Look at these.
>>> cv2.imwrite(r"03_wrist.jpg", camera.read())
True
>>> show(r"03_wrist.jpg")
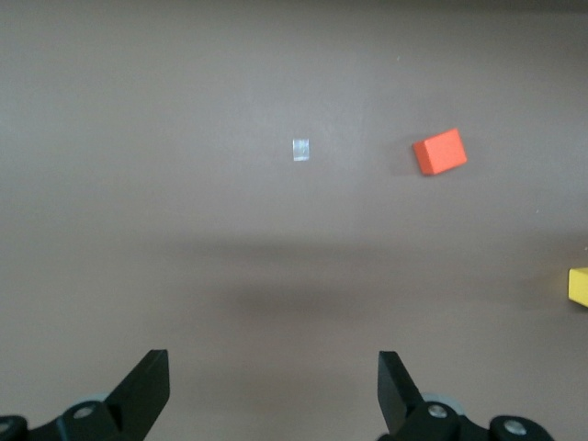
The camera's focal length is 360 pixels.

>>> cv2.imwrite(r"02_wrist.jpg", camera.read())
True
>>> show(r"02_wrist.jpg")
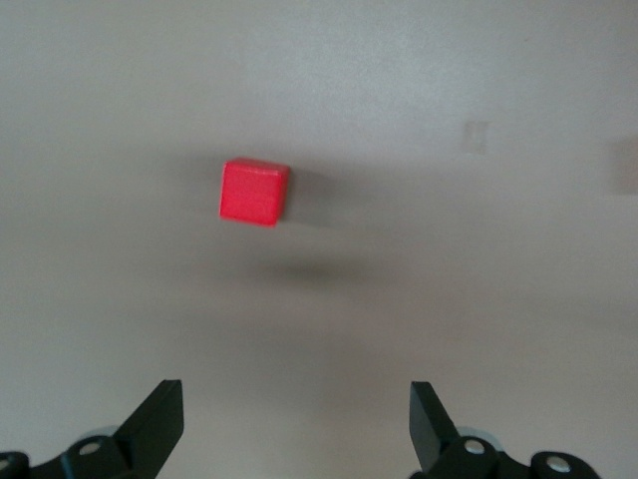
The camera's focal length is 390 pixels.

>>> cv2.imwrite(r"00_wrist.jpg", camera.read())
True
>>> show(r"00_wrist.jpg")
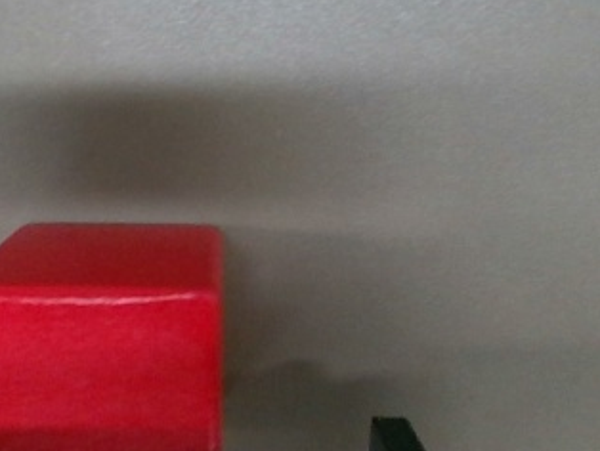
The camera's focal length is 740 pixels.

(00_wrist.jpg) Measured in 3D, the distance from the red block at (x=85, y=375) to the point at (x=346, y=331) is 8 cm.
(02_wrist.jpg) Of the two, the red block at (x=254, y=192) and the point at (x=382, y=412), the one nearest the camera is the red block at (x=254, y=192).
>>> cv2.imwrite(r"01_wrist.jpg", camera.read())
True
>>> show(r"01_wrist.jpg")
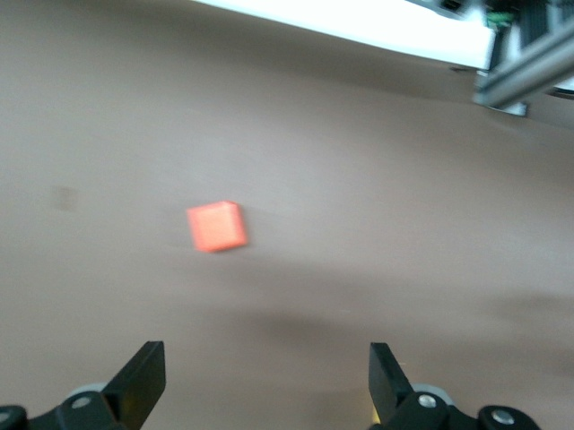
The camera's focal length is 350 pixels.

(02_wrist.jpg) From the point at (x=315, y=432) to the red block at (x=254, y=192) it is 31 cm.
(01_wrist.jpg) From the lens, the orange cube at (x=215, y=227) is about 39 cm away.
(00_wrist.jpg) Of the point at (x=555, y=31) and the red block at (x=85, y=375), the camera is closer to the red block at (x=85, y=375).
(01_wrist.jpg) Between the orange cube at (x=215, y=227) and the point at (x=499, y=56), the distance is 41 cm.
